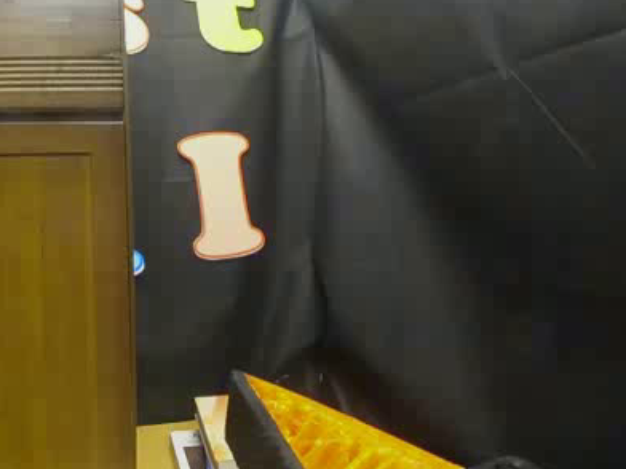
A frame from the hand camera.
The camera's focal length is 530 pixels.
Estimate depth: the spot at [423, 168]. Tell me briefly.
Around 0.971 m.
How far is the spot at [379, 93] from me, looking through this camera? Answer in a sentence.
That's 1.066 m.
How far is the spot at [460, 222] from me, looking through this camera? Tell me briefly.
0.897 m.
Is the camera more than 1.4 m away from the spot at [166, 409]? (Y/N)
N
